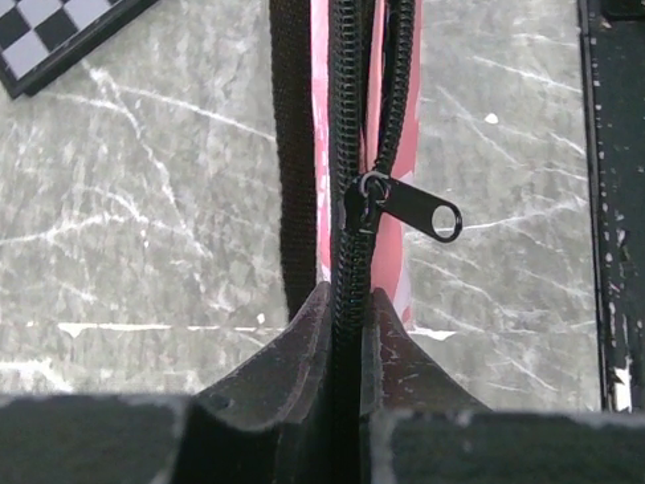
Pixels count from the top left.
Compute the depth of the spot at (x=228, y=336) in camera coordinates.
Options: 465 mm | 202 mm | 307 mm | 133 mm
465 mm
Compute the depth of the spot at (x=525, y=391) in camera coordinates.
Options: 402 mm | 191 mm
402 mm
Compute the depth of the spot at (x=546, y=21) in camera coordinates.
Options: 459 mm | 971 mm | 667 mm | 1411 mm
459 mm
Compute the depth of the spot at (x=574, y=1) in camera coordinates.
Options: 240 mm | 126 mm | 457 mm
457 mm
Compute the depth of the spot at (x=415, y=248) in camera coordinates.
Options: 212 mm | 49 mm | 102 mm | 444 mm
444 mm
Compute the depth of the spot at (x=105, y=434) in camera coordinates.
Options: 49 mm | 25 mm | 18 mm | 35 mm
35 mm
